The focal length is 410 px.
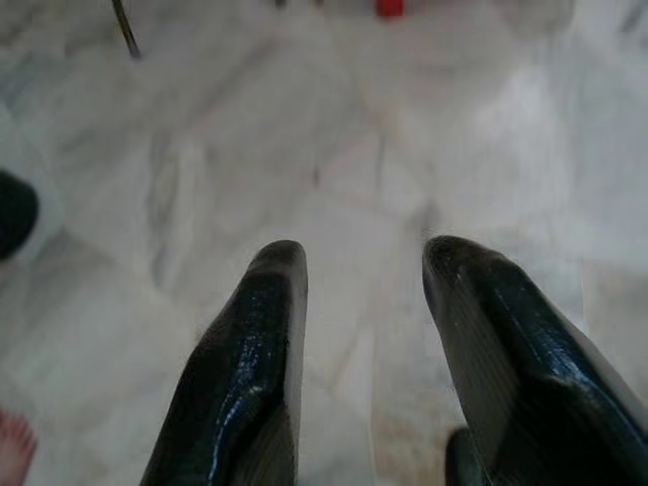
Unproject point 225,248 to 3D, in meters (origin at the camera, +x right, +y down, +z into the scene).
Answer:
(-0.203, 0.014, 0.852)

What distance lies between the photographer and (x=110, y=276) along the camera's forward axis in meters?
0.915

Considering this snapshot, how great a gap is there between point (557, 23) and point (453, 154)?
359 millimetres

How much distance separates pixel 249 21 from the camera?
3.312 ft

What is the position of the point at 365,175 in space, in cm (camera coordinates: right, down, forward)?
(8.4, -13.2, 82.4)

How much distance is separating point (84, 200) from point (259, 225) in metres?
0.483

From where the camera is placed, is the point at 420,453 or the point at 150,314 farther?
the point at 150,314

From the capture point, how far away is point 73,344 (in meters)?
0.902

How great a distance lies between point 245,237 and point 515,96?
2.009 ft

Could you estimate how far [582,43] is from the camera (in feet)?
2.681

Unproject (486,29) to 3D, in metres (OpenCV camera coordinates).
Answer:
(0.343, -0.445, 0.853)

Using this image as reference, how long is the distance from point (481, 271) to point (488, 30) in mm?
953

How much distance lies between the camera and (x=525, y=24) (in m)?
0.841

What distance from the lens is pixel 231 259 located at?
84.1cm

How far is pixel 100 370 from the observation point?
869mm

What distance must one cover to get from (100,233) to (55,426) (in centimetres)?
42.4

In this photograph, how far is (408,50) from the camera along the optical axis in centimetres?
87.8

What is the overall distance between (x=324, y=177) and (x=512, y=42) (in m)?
0.479

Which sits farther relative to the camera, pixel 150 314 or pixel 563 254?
pixel 150 314

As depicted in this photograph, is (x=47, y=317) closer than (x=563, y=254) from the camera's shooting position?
No

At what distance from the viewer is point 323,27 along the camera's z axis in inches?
37.13
